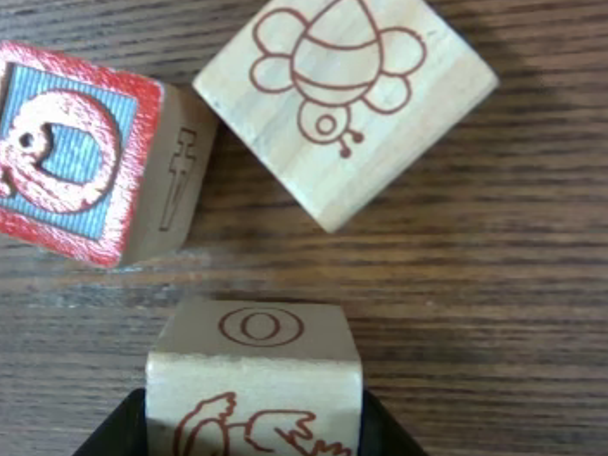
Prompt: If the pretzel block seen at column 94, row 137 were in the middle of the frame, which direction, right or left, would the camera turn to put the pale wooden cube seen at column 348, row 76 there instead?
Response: right

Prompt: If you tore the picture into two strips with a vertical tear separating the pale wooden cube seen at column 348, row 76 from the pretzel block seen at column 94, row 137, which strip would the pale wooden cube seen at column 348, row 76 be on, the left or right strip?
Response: right

